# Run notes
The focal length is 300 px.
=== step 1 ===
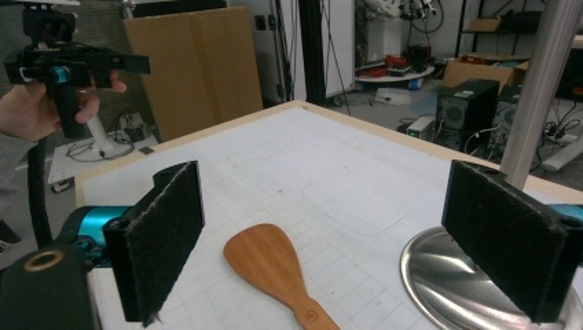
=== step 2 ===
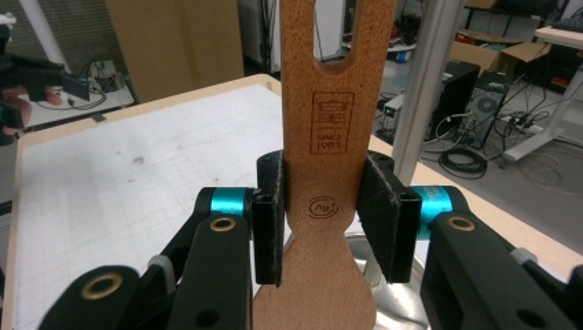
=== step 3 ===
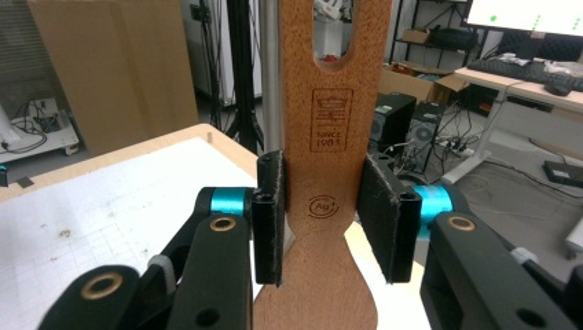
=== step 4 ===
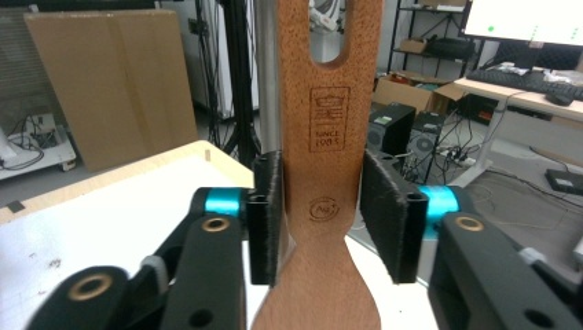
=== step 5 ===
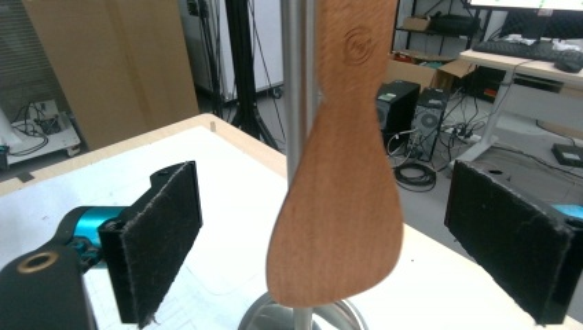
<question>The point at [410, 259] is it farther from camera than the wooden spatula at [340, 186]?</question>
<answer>Yep.</answer>
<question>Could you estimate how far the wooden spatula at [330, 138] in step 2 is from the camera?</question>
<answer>Estimated at 8.6 cm.</answer>
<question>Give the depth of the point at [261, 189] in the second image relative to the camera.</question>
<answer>Around 7.7 cm.</answer>
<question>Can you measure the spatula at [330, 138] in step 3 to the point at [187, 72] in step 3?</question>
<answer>My estimate is 215.3 cm.</answer>
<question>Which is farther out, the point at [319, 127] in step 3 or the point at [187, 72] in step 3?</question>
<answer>The point at [187, 72] in step 3 is farther.</answer>
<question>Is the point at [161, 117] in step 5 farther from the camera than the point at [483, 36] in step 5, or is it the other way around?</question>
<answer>Probably the point at [483, 36] in step 5.</answer>
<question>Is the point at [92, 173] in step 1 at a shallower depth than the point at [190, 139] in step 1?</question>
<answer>Yep.</answer>
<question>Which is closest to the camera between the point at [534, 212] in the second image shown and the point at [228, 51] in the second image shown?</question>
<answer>The point at [534, 212] in the second image shown is nearer.</answer>
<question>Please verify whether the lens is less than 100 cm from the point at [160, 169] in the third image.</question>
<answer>Yep.</answer>
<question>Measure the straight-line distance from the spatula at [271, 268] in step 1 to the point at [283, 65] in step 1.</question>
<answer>Approximately 146.2 cm.</answer>
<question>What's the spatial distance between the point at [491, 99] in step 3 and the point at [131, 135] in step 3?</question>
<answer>It comes to 282.5 cm.</answer>
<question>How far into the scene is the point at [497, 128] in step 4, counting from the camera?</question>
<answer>Depth: 165.3 cm.</answer>
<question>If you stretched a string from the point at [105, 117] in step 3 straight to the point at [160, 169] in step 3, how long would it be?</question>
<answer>Straight line: 149.9 cm.</answer>
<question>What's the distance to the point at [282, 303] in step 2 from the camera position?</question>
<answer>Approximately 11.1 cm.</answer>
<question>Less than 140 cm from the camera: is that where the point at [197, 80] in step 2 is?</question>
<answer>Nope.</answer>
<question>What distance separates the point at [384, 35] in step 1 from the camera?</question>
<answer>291.9 cm, roughly.</answer>
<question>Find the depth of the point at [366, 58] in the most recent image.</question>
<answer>Somewhere near 11.0 cm.</answer>
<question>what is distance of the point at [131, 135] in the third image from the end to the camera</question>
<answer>About 199.1 cm.</answer>
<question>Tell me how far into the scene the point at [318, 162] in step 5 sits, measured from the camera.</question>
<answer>Its depth is about 12.9 cm.</answer>
